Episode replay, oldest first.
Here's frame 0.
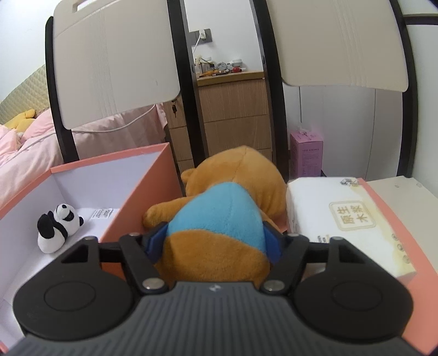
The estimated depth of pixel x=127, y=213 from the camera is 16.8 centimetres.
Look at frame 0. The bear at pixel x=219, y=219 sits 13.8 centimetres from the camera.
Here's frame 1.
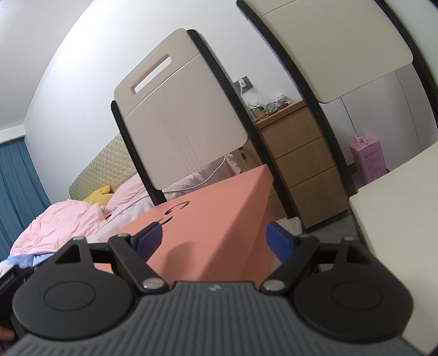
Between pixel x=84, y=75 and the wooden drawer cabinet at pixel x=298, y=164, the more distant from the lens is pixel x=84, y=75.
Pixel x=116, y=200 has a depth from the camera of 112.4 centimetres.
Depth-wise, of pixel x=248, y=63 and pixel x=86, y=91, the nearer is pixel x=248, y=63.
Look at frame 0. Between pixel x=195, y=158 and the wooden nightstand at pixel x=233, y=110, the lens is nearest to pixel x=195, y=158.
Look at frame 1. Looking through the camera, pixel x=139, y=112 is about 52.1 centimetres away.
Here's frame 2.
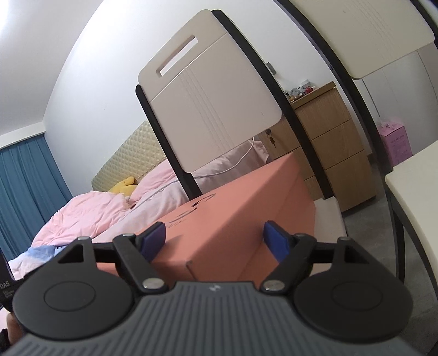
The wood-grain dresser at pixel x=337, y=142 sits 75.0 centimetres from the camera.
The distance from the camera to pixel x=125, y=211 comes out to 81.7 centimetres.
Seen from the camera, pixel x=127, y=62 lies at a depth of 149.0 centimetres.
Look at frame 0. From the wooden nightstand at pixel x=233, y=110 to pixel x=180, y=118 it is 21.0 centimetres.
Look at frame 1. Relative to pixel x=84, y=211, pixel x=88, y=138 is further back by 80.2 centimetres.
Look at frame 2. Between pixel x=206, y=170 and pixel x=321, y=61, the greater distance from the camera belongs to pixel x=321, y=61.
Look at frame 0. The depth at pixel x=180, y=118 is 77.8 centimetres.
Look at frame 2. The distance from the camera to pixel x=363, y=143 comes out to 104.2 centimetres.
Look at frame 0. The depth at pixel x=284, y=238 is 10.0 centimetres.
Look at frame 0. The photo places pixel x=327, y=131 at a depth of 83.1 centimetres.
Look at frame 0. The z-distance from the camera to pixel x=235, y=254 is 11.9 centimetres.
